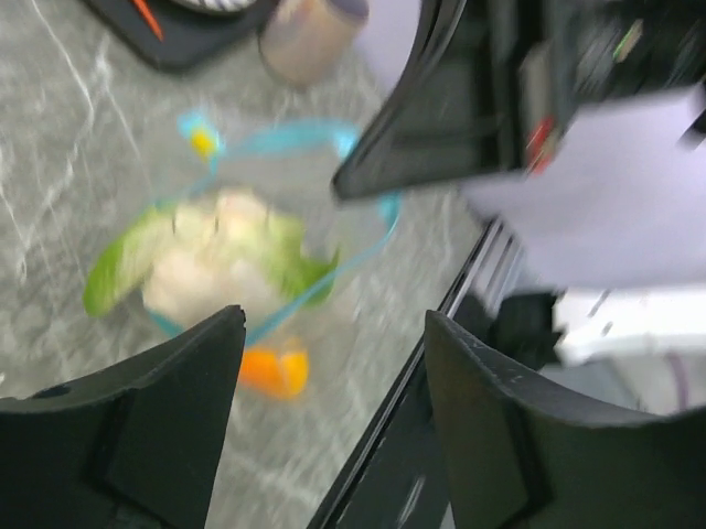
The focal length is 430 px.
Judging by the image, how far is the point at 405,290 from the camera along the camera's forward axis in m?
0.553

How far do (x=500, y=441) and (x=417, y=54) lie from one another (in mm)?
182

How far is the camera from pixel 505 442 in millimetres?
70

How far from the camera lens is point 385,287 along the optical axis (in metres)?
0.533

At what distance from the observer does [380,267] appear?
539 millimetres

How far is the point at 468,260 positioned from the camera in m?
0.667

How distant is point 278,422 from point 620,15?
37.4 centimetres

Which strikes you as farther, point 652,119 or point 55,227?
point 652,119

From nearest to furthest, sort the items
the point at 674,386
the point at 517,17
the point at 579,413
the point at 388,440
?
the point at 579,413
the point at 517,17
the point at 388,440
the point at 674,386

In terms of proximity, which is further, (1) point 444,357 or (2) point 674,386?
(2) point 674,386

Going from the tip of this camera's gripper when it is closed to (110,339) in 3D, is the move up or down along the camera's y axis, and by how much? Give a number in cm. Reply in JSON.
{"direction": "down", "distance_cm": 3.8}

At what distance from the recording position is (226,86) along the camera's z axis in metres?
0.479

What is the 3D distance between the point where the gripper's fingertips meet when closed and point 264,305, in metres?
0.103

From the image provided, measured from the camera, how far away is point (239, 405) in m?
0.375

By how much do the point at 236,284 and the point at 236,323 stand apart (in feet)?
0.333

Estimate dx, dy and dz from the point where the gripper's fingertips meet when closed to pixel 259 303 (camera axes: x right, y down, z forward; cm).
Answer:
(-4.5, 0.3, 9.2)

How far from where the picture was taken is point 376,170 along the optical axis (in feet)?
0.640

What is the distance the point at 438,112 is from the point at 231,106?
345 mm

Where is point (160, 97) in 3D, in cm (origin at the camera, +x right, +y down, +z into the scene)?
(-18.9, -16.8, 42.3)

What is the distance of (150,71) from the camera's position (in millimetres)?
425

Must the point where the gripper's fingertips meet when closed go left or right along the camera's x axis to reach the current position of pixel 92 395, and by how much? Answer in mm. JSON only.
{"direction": "left", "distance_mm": 39}

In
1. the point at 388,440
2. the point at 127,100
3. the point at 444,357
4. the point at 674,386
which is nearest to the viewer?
the point at 444,357

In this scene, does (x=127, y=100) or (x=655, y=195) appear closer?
(x=127, y=100)

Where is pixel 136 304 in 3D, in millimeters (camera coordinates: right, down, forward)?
(-175, 30, 348)

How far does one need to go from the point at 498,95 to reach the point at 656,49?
8.1 cm

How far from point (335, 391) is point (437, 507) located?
17.6cm

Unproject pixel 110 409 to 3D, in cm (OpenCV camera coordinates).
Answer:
(-3.8, 2.2, 6.8)
